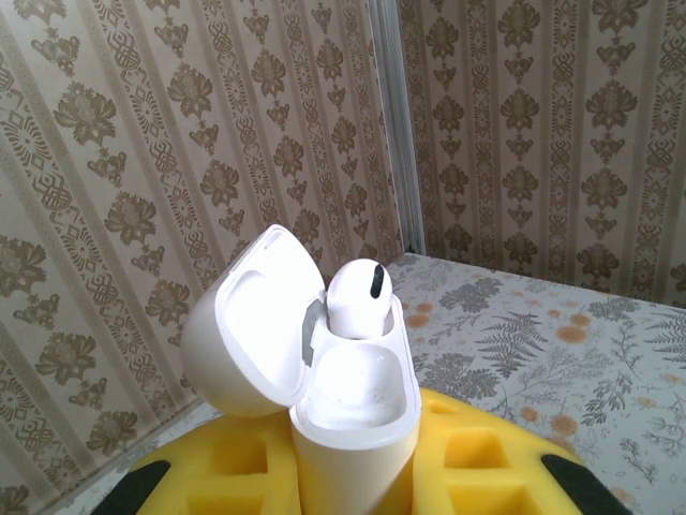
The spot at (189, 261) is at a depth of sixty-three centimetres.
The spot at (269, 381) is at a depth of six centimetres.
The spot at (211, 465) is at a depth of six centimetres.
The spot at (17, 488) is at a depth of fifty-two centimetres.
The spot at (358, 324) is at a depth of nine centimetres.
